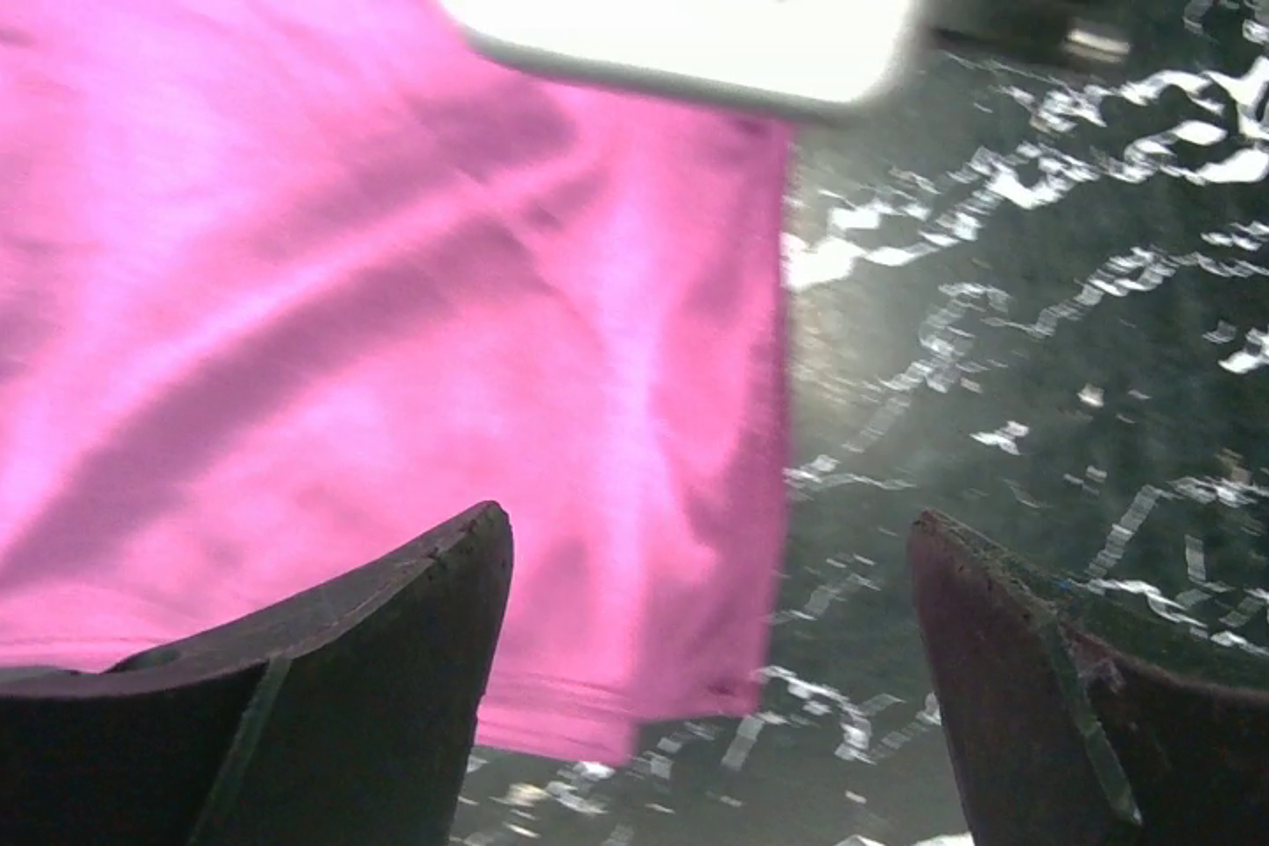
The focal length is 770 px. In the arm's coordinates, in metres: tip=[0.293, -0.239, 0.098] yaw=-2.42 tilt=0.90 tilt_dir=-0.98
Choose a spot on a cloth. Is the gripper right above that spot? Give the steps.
Cloth: pixel (383, 268)
Going straight down, the gripper lands at: (666, 492)
Error right in the image ~ -0.082 m
Error up in the image ~ 0.064 m
Image right, in the arm's axes = (cos(yaw), sin(yaw)) = (cos(-2.42), sin(-2.42)) = (-0.751, -0.661)
Image up, in the arm's axes = (-sin(yaw), cos(yaw)) = (0.661, -0.751)
Move = error right * image right + error up * image up = -0.082 * (-0.751, -0.661) + 0.064 * (0.661, -0.751) = (0.104, 0.006) m
New position = tip + move = (0.293, -0.239) + (0.104, 0.006) = (0.397, -0.233) m
Distance to move = sqrt(0.104**2 + 0.006**2) = 0.104 m
Lined up (within 0.02 m)? 0.104 >= 0.02, so no
